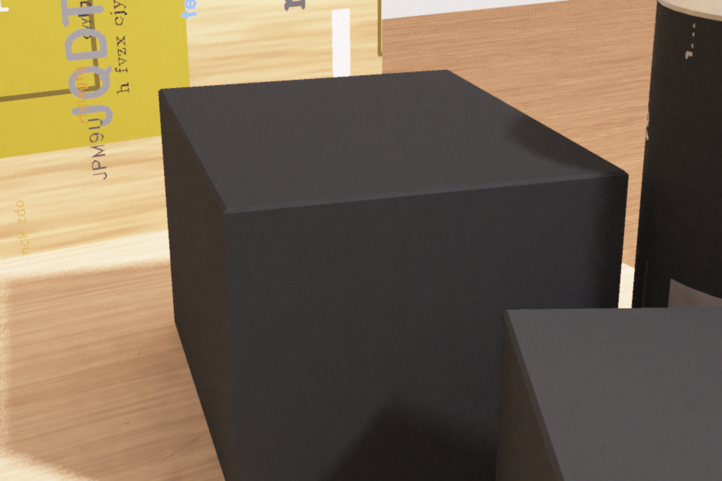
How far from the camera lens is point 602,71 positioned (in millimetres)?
4033

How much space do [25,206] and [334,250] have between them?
271 millimetres

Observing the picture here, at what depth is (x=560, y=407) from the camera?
0.18 metres

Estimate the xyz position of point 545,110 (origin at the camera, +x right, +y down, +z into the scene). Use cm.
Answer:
(57.2, -40.2, 349.9)

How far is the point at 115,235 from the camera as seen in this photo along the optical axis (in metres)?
0.48

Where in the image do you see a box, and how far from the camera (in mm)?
[371, 265], 229 mm

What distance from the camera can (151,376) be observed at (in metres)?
0.31

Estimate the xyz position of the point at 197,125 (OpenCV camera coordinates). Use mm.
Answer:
(-40, -28, 276)

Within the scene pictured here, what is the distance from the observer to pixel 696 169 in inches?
9.13

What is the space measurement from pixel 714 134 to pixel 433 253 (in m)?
0.06

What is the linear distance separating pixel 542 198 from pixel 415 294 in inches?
1.31

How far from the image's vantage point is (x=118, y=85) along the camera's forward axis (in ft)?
1.53

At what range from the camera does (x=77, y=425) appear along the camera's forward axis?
284mm

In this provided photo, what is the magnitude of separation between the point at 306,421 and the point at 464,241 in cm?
5.0

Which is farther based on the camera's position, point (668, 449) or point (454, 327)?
point (454, 327)

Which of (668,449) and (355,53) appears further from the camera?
(355,53)

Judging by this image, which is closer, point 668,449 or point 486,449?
point 668,449

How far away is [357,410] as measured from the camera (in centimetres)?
24.0
